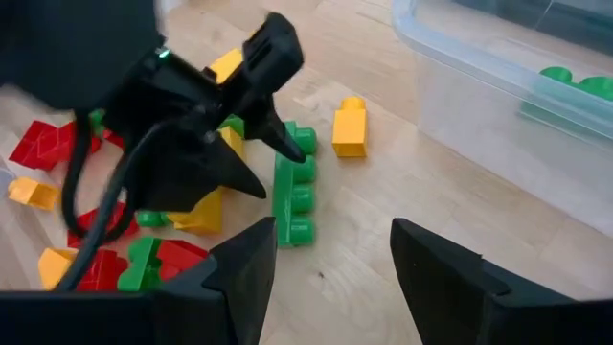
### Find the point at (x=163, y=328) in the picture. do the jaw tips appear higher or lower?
Higher

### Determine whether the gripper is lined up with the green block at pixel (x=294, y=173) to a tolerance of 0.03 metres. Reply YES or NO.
NO

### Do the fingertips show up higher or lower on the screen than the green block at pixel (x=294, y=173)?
Lower

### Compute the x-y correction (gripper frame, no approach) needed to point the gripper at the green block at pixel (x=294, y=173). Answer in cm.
Left 2.4 centimetres and down 5.2 centimetres

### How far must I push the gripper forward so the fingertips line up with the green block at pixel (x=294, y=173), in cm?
Approximately 19.2 centimetres

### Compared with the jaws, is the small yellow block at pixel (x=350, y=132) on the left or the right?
Right

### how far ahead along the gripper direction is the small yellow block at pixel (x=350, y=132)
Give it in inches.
Approximately 7.8 inches

